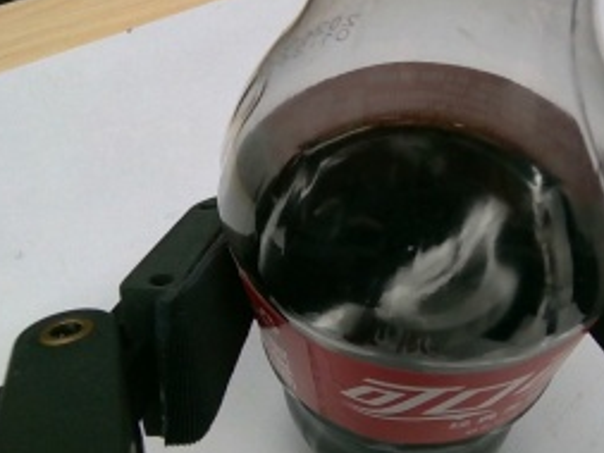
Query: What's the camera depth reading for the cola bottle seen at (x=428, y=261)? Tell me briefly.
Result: Estimated at 6.8 centimeters.
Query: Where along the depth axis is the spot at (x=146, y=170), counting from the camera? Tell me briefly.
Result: 21.6 centimeters, roughly.
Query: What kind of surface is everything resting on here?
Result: It is a plain white surface, with a strip of light wood visible at the top left.
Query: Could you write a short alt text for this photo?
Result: A dark gripper beside a clear bottle of dark liquid with a red label.
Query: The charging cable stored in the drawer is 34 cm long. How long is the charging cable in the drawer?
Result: 34 cm
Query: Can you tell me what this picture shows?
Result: It shows a close-up of a clear, partly filled bottle of dark drink with a red and white label, with a dark gripper finger against its left side.
